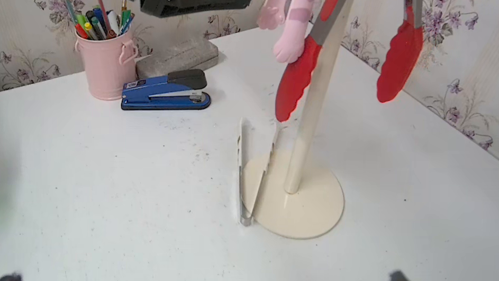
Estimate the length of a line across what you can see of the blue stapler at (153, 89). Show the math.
Real size ≈ 13.5 cm
Edge pixels: (123, 89), (202, 89)
Apparent size = 202 − 123 = 79 px
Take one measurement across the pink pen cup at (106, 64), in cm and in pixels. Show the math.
Real size ≈ 10.8 cm
Edge pixels: (105, 39), (109, 100)
Apparent size = √((109 − 105)² + (100 − 39)²) = 61 px
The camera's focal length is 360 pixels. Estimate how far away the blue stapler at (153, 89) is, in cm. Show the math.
Distance from the camera = focal length × real size / apparent size = 360 × 13.5 / 79 = 61.5 cm
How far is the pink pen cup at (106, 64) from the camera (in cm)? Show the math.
Distance from the camera = focal length × real size / apparent size = 360 × 10.8 / 61 = 63.7 cm
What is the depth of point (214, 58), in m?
0.718
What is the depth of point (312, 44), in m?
0.308
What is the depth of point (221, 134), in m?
0.582
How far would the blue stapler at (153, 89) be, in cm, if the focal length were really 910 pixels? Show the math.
Distance from the camera = focal length × real size / apparent size = 910 × 13.5 / 79 = 155.5 cm
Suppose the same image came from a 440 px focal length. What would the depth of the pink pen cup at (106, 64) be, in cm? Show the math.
Distance from the camera = focal length × real size / apparent size = 440 × 10.8 / 61 = 77.9 cm
